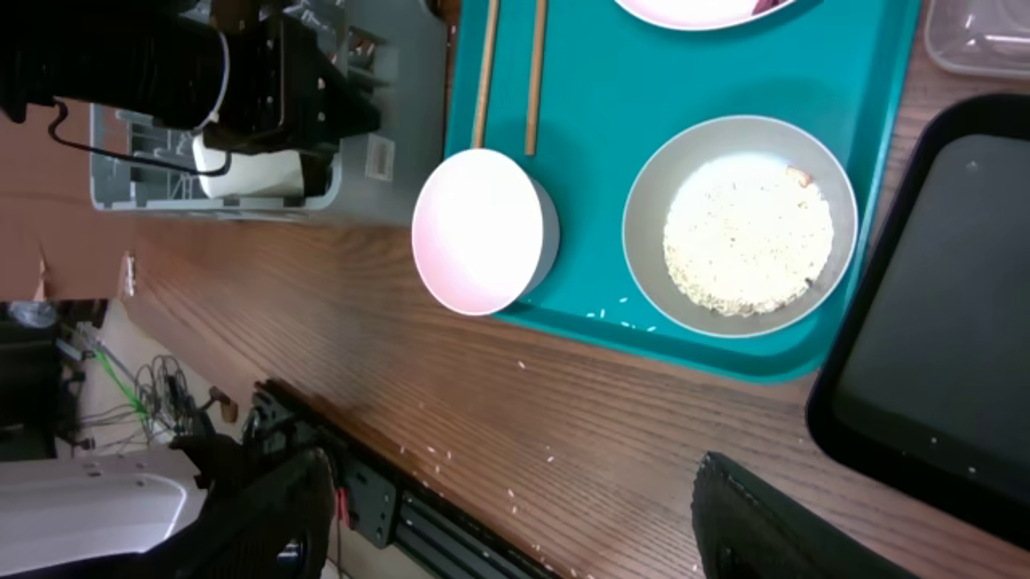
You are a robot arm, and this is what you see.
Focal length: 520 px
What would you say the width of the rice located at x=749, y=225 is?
Maybe 0.093 metres.
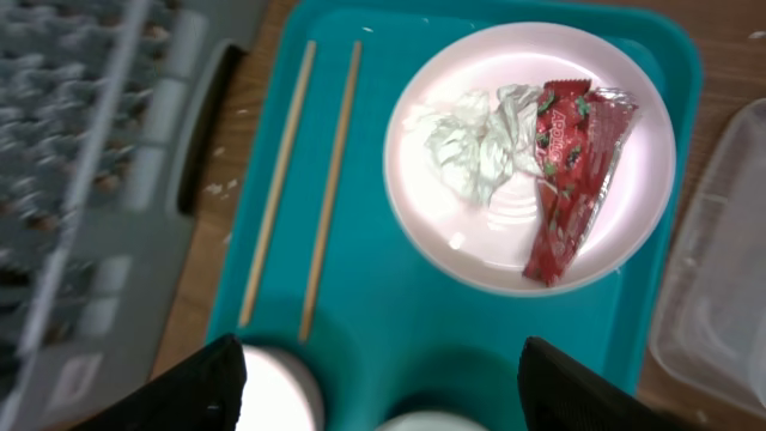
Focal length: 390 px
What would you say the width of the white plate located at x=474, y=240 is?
Maybe 0.186 metres.
